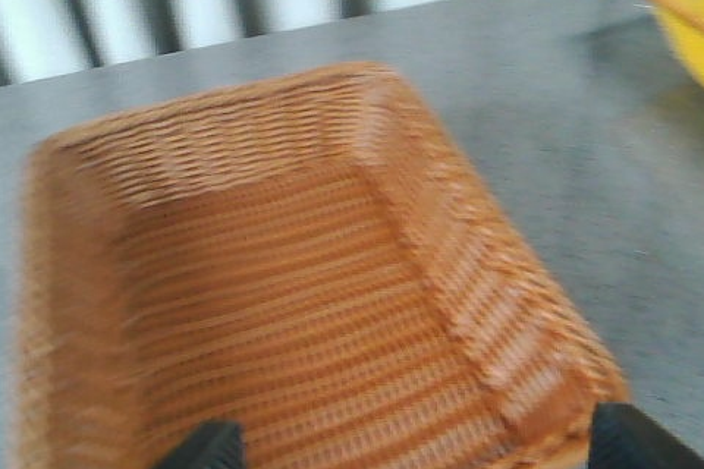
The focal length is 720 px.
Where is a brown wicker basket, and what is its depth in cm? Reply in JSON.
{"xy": [279, 257], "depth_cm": 44.2}
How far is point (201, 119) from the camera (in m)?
0.47
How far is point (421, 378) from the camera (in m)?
0.37
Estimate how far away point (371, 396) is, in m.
0.37
